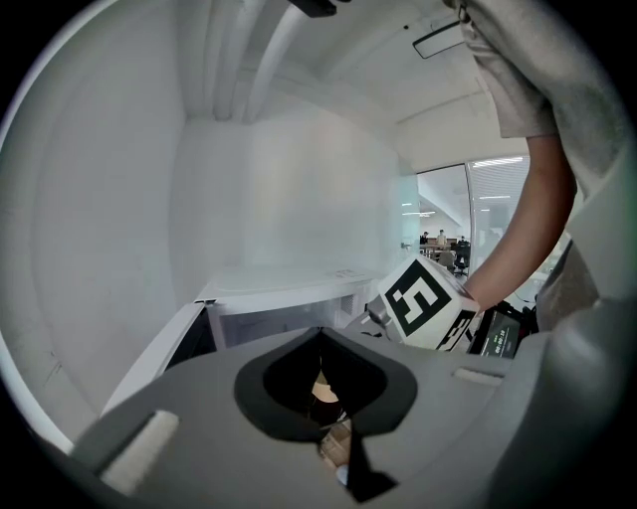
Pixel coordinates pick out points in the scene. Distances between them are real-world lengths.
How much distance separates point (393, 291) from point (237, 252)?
1.024 m

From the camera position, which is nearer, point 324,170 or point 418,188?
point 324,170

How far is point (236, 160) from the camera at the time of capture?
0.873 meters

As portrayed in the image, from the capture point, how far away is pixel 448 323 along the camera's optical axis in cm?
8.2

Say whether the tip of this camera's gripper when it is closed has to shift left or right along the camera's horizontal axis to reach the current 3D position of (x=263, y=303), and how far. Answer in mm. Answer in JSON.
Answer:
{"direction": "left", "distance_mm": 99}

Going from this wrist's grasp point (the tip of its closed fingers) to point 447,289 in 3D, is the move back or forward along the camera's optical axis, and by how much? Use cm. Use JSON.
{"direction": "back", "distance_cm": 1.8}

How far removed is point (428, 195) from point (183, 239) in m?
3.961

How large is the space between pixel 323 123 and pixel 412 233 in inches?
75.05

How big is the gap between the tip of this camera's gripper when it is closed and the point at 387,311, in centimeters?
6.9

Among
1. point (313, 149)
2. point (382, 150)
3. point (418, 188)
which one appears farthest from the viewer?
point (418, 188)

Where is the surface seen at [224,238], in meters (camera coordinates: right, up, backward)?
(-0.625, 0.102, -0.897)

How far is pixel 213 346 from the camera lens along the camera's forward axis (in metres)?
0.177

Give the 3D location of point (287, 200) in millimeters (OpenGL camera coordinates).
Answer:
(-241, 405, -1092)

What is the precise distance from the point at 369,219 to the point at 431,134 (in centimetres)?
200.1

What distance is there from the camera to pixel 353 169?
140.0 centimetres

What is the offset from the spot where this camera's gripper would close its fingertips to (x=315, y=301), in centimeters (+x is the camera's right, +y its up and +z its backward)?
(-1.5, -3.7, -16.1)

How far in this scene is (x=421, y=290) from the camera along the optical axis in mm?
112

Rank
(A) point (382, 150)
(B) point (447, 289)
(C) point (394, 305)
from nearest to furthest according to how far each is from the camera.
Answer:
1. (B) point (447, 289)
2. (C) point (394, 305)
3. (A) point (382, 150)

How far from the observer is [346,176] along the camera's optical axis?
136.0 cm

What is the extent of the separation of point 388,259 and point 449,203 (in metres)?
2.885

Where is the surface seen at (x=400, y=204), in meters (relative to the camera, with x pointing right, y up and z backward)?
(1.128, 0.679, -1.867)

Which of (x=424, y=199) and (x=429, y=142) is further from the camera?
(x=424, y=199)

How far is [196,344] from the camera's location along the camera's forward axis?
0.127 m

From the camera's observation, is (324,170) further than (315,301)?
Yes

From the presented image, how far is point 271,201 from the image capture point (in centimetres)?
103.3

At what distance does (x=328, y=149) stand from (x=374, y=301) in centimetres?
148.3

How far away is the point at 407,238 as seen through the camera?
79.24 inches
